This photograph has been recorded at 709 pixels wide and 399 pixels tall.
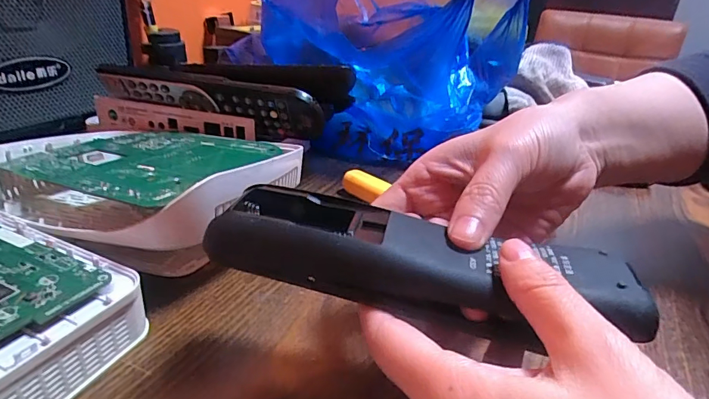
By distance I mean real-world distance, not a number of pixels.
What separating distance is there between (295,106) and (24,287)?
0.668 ft

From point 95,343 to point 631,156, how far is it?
277 millimetres

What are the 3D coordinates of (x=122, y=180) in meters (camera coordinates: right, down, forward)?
(-0.128, -0.011, 0.250)

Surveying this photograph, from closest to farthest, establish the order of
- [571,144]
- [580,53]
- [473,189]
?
1. [473,189]
2. [571,144]
3. [580,53]

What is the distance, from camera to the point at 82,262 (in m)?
0.207

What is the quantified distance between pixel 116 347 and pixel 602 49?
1.458 m

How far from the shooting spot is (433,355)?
0.455ft

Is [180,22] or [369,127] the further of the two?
[180,22]

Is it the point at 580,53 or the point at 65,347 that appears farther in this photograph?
the point at 580,53

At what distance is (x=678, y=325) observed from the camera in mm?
258

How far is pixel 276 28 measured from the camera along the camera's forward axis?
46.5 cm

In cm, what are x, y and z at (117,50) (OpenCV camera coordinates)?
(-24.4, -15.4, 46.6)

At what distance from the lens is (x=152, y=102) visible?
376mm

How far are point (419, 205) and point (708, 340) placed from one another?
18.3cm

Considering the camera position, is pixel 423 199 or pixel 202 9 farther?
pixel 202 9

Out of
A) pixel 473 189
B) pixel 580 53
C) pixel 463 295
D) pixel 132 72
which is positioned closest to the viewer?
pixel 463 295

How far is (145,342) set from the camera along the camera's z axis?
21.6 centimetres

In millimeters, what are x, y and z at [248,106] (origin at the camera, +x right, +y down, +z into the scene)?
(-81, -71, 347)

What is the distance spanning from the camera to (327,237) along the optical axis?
16.4 cm

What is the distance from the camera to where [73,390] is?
185 mm

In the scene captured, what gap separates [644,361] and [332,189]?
0.957 feet

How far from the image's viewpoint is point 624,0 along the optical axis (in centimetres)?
144.1

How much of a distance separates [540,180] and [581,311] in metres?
0.087
